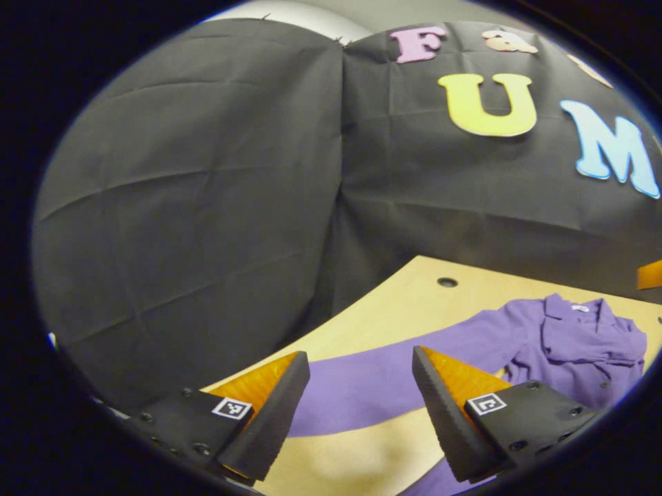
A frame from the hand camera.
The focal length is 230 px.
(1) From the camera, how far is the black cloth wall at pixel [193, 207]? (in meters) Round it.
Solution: About 0.59 meters from the camera.
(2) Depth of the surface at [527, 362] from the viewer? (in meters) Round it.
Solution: It's about 0.18 meters away.
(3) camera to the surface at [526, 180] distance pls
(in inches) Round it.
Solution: The depth is 17 inches.
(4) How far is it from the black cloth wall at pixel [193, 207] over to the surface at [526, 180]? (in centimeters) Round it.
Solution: I get 102 centimeters.
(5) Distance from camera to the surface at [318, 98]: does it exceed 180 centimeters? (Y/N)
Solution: N
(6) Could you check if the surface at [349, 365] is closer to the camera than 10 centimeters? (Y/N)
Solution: N
